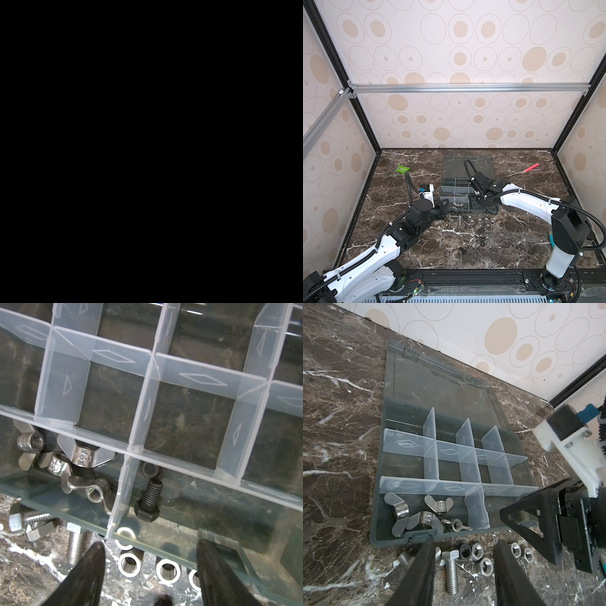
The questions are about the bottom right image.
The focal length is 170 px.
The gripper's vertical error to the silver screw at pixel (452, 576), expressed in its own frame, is 15.3 cm down.
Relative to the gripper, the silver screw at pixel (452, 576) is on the left.
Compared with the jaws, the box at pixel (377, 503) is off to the left.
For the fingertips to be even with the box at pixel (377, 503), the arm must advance 8.9 cm.
